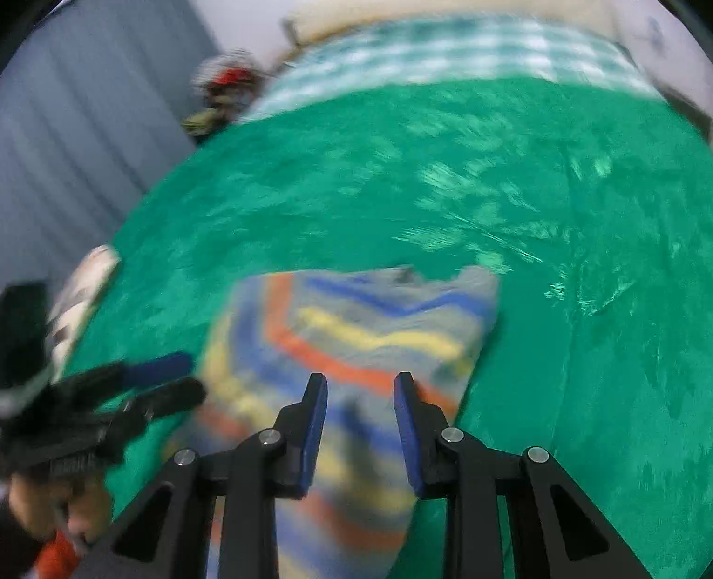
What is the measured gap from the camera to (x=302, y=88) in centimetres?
104.1

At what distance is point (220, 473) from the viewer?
0.063m

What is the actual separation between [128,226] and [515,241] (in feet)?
3.723

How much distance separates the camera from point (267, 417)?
0.169 meters

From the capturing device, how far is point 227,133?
1007 millimetres

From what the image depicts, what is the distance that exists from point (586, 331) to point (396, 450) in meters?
0.145

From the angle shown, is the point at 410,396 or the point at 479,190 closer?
the point at 410,396

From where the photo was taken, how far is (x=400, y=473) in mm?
120

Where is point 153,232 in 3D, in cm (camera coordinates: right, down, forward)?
(-49.6, -15.0, 58.0)

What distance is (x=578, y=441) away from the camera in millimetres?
112

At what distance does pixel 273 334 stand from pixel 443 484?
0.564ft

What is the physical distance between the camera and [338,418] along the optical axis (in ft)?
0.478

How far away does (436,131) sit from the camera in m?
0.390

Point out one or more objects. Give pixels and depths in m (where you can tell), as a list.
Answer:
- grey curtain (75,128)
- green blanket (587,267): 0.173 m

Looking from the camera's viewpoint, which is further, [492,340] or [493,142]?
[493,142]

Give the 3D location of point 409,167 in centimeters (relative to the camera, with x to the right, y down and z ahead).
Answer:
(6.5, -15.4, 34.0)

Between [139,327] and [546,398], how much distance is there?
487 millimetres

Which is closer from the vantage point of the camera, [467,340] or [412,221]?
[467,340]
